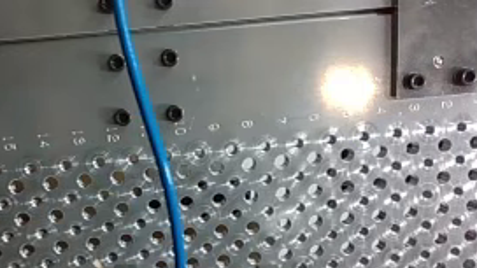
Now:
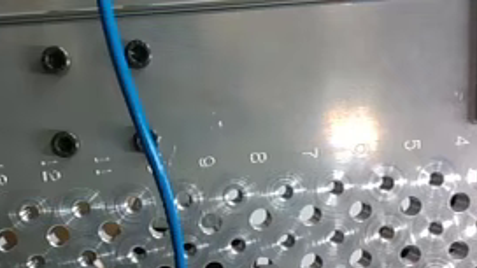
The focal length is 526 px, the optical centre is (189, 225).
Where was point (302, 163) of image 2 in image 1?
[276, 127]
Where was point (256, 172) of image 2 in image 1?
[246, 134]
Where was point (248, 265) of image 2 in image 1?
[241, 195]
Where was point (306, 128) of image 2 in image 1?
[278, 104]
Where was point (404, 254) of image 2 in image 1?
[344, 187]
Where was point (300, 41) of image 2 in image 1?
[274, 46]
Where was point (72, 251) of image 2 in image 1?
[126, 187]
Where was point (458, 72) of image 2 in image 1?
[378, 65]
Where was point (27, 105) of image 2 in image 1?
[97, 92]
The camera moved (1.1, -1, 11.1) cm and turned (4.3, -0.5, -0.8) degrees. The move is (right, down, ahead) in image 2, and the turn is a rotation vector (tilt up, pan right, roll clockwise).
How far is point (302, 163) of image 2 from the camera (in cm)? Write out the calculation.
Match in image 1: (276, 127)
Lens distortion: small
Without the rotation = (276, 127) rotated by (-4.3, 0.5, 0.8) degrees = (281, 168)
Parallax in x = 281 - 302 = -21 px
Pixels from centre = 281 - 189 = 92 px
Depth = (focal length × move right - pixels from centre × move ahead) / parallax = (526 × 1.1 - 92 × 11.1) / (-21) = (578.6 - 1021.2) / (-21) = -442.6 / (-21) = 21.1 cm
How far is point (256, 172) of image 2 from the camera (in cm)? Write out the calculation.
Match in image 1: (246, 134)
Lens distortion: small
Without the rotation = (246, 134) rotated by (-4.3, 0.5, 0.8) degrees = (251, 175)
Parallax in x = 251 - 256 = -5 px, too small to triangulate
Depth ≈ 20.7 cm
